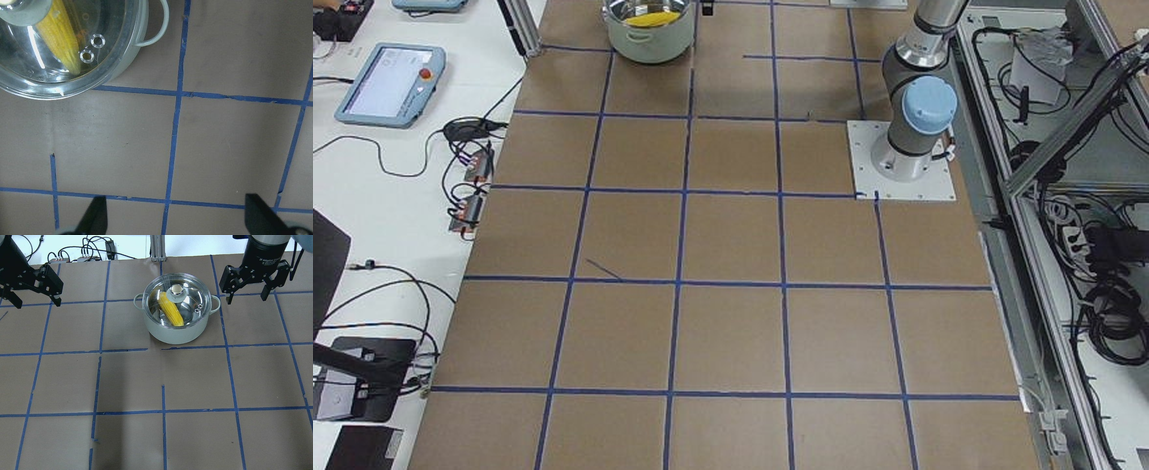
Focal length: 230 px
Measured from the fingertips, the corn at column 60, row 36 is 272 mm away.
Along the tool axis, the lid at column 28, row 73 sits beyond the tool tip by 158 mm.
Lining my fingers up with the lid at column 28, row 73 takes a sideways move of 186 mm to the left.
